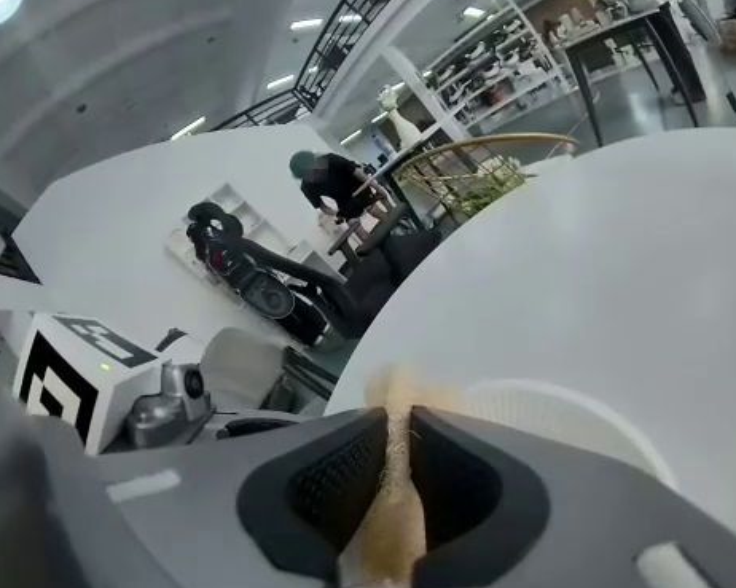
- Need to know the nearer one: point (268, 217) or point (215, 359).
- point (215, 359)
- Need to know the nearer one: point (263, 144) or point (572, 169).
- point (572, 169)
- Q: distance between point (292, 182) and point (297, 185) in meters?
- 0.08 meters
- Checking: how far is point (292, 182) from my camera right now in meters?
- 3.02 meters
